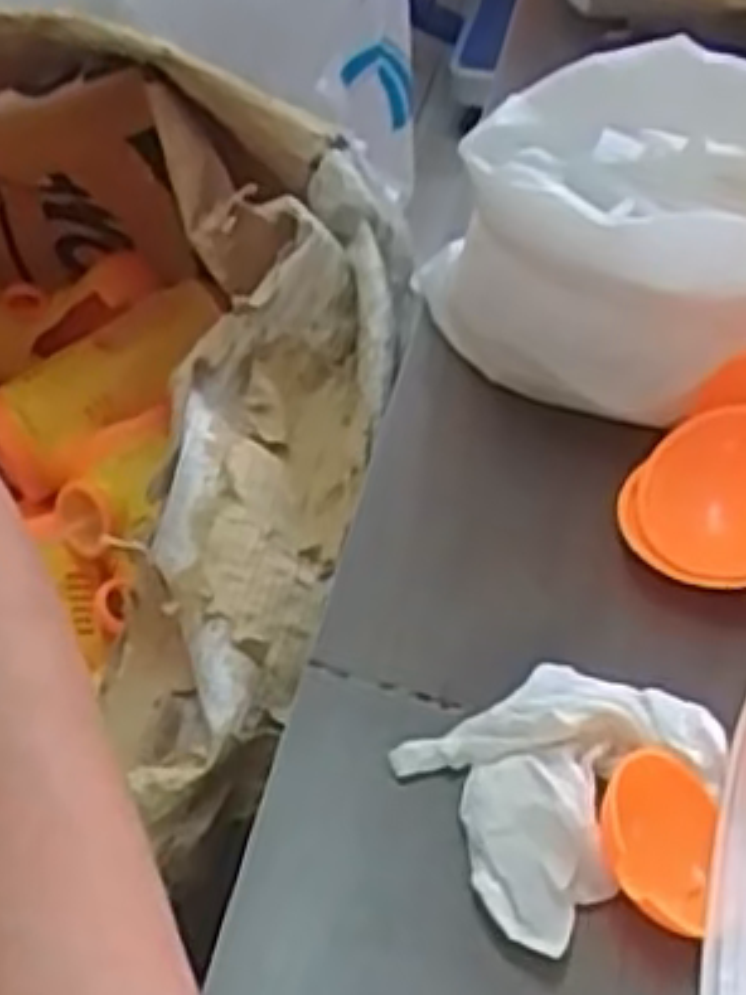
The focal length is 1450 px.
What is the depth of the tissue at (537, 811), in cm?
35.2
